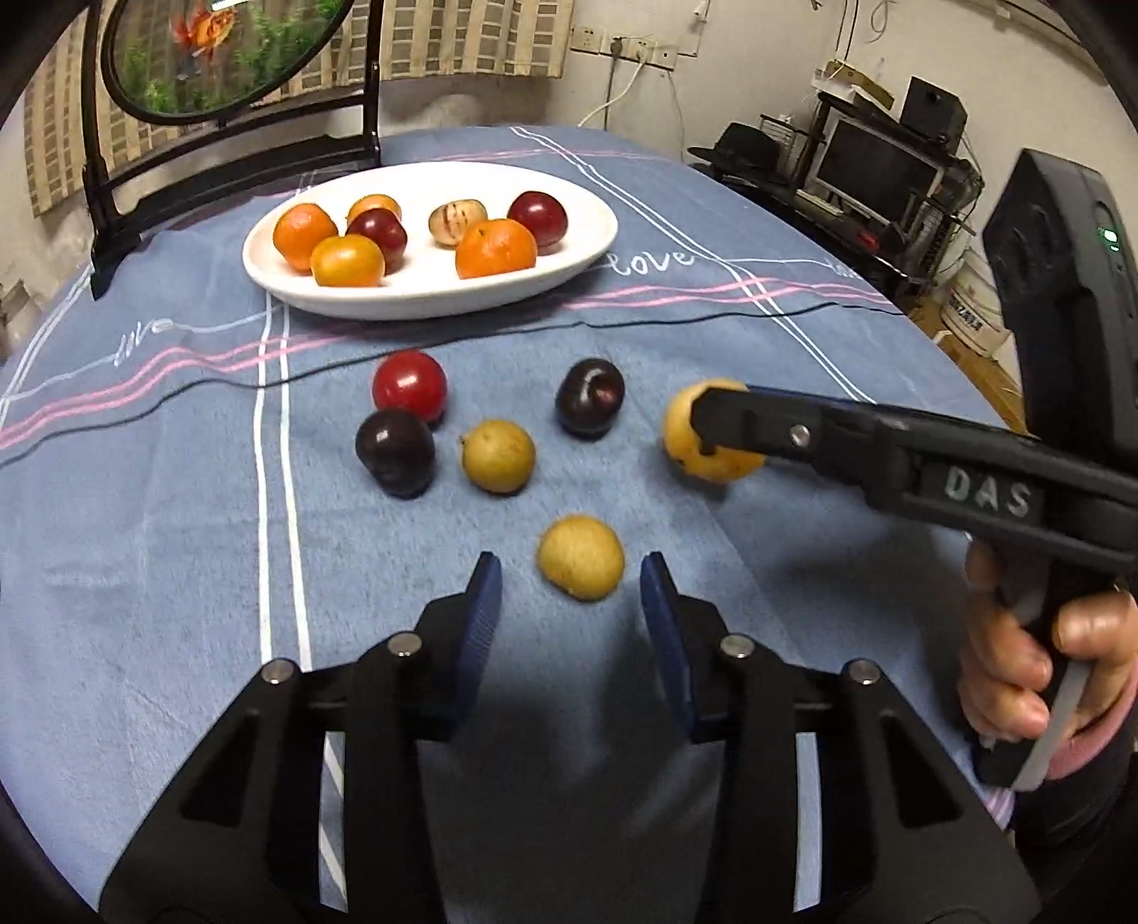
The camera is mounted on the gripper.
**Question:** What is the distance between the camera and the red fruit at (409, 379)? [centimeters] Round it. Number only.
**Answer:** 16

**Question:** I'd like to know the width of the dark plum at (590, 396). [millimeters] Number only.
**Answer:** 25

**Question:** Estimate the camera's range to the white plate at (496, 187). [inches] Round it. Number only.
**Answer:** 13

